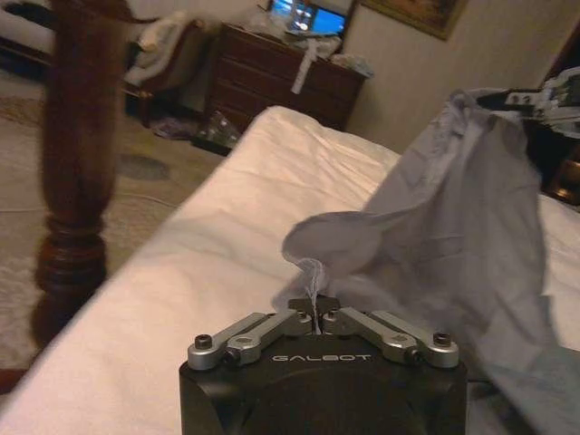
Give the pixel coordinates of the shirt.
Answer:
[454, 218]

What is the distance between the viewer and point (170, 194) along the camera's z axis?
6.240 feet

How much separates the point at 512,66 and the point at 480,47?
35.3 centimetres

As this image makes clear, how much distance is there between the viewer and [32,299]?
1.023m

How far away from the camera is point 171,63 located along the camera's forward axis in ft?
8.459

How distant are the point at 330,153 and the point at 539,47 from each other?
3200mm

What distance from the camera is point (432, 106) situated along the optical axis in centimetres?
337.0

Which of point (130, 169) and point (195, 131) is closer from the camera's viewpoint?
point (130, 169)

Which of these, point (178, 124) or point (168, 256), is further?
point (178, 124)

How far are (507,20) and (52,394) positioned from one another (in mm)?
3949

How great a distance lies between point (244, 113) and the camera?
116.50 inches

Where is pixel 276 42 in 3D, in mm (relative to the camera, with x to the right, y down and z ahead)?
(-112, -1390, 2753)

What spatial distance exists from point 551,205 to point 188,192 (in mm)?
1714

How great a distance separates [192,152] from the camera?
8.537 feet

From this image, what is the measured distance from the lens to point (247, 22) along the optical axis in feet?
9.033

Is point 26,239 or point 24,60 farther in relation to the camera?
point 24,60

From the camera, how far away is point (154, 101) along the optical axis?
290.0cm

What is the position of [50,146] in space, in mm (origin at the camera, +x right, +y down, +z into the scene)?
(-303, -95, 445)
